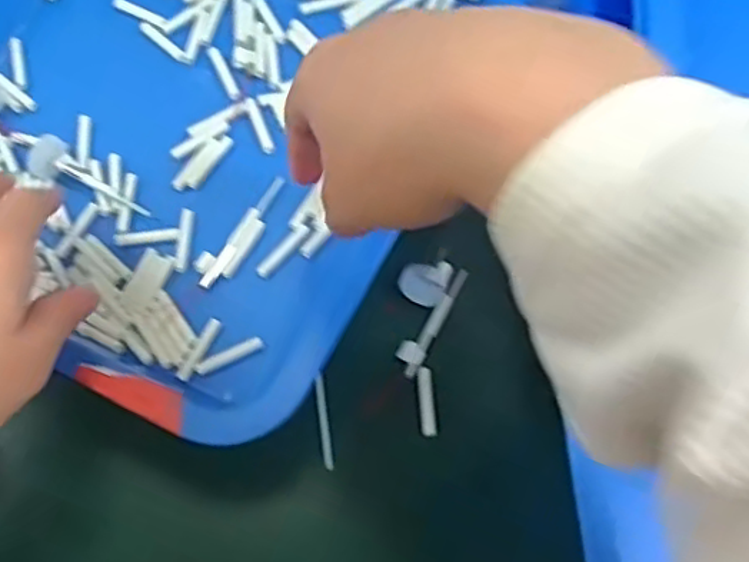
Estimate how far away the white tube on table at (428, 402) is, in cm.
35.6
